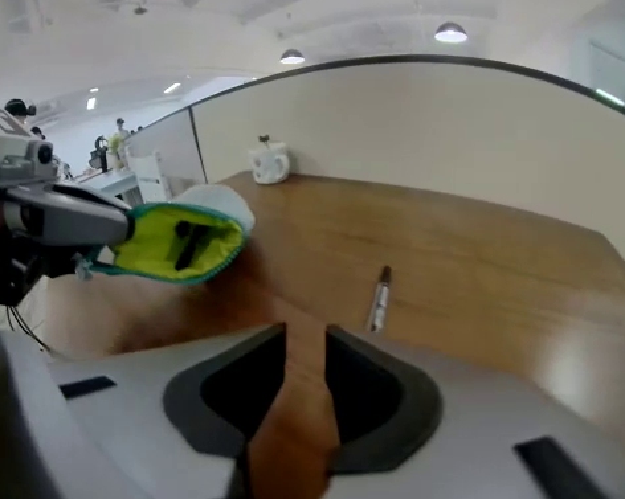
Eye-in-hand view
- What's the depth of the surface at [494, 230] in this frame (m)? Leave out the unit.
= 0.243
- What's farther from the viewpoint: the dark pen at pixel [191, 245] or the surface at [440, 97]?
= surface at [440, 97]
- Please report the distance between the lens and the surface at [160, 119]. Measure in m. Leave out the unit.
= 0.719
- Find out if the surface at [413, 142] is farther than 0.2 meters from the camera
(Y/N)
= Y
